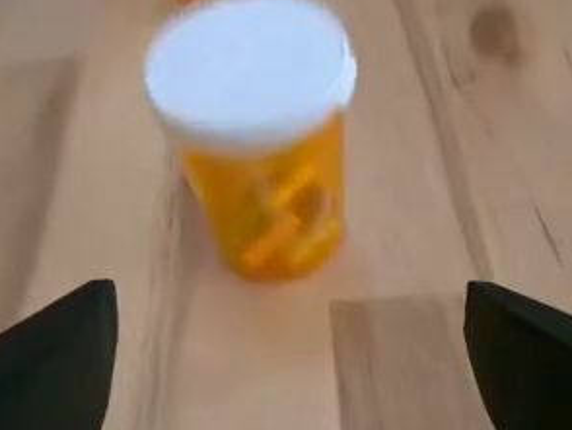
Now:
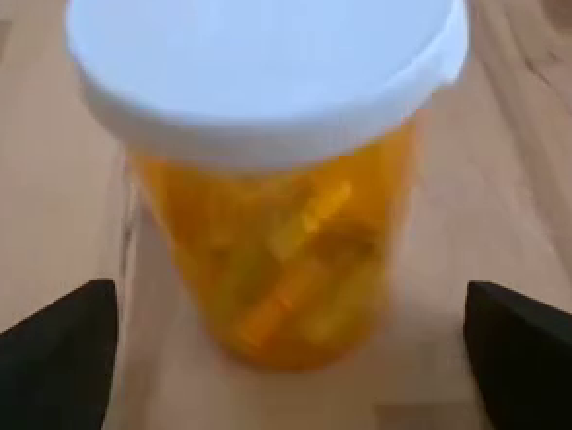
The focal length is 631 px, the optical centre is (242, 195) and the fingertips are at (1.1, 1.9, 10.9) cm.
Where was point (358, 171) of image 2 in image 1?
[302, 156]
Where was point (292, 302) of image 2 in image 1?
[278, 240]
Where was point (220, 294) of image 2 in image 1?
[232, 236]
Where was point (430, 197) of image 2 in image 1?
[375, 176]
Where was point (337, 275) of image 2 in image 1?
[304, 222]
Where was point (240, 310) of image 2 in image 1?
[245, 245]
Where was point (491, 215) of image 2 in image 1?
[415, 186]
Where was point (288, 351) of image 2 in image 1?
[276, 271]
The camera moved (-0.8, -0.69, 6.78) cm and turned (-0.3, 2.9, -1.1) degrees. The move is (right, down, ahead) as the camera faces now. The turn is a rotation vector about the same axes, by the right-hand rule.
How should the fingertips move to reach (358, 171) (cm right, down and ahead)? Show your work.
Same point in image 1: (302, 156)
Lens distortion: small
With the camera's turn undone = (302, 156) rotated by (0.3, -2.9, 1.1) degrees = (271, 154)
Shift in x = 271 - 358 = -87 px
Pixels from centre = 271 - 242 = 29 px
Depth = (focal length * move right - pixels from centre * move ahead) / shift = (631 * (-0.8) - 29 * 6.78) / (-87) = (-504.8 - 196.62) / (-87) = -701.42 / (-87) = 8.1 cm
Right of the camera = (x - centre x) * depth / focal length = (358 - 242) * 8.1 / 631 = 1.5 cm
Down from the camera = (y - centre y) * depth / focal length = (171 - 195) * 8.1 / 631 = -0.3 cm
Offset = (right, down, depth) - fingertips = (1.5, -0.3, 8.1) - (1.1, 1.9, 10.9) = (0.4, -2.2, -2.8) cm
Is that point where the fingertips would close? no
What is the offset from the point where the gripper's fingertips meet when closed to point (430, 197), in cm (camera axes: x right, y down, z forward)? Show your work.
Same point in image 1: (375, 176)
Lens distortion: small
With the camera's turn undone = (375, 176) rotated by (0.3, -2.9, 1.1) degrees = (342, 175)
Shift in x = 342 - 430 = -88 px
Pixels from centre = 342 - 242 = 100 px
Depth = (focal length * move right - pixels from centre * move ahead) / shift = (631 * (-0.8) - 100 * 6.78) / (-88) = (-504.8 - 678) / (-88) = -1182.8 / (-88) = 13.4 cm
Right of the camera = (x - centre x) * depth / focal length = (430 - 242) * 13.4 / 631 = 4.0 cm
Down from the camera = (y - centre y) * depth / focal length = (197 - 195) * 13.4 / 631 = 0.0 cm
Offset = (right, down, depth) - fingertips = (4.0, 0.0, 13.4) - (1.1, 1.9, 10.9) = (2.9, -1.9, 2.5) cm
Is that point where the fingertips would close? no
